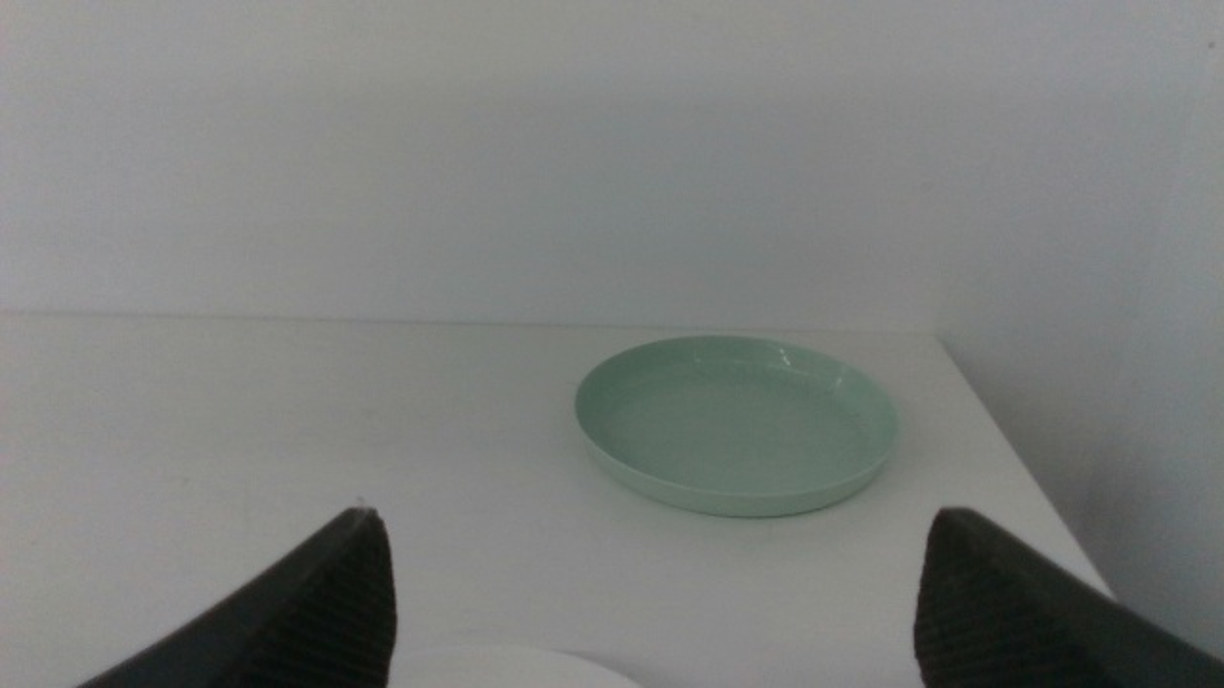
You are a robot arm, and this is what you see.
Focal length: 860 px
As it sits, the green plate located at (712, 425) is 1.7 cm tall.
